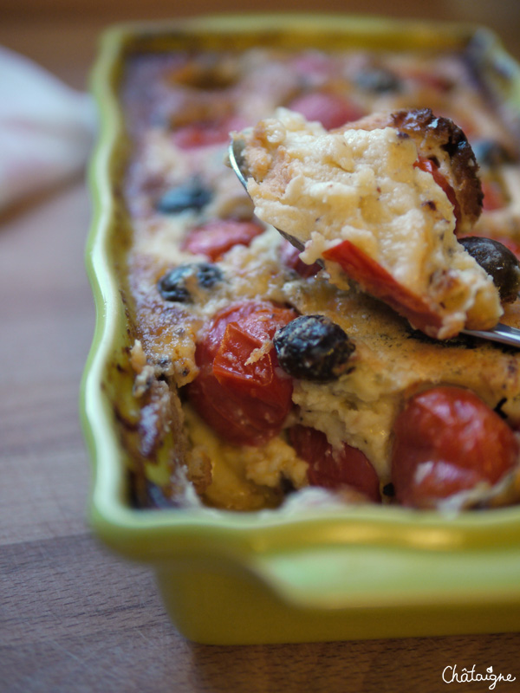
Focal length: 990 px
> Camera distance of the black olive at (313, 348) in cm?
20.4 centimeters
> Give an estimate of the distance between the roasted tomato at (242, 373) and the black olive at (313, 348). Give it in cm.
1.8 centimeters
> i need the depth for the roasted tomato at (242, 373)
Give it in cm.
21.3 centimeters
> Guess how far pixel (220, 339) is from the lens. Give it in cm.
22.0 centimeters
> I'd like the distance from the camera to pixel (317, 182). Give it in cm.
21.3 centimeters
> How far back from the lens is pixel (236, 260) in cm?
24.1 centimeters
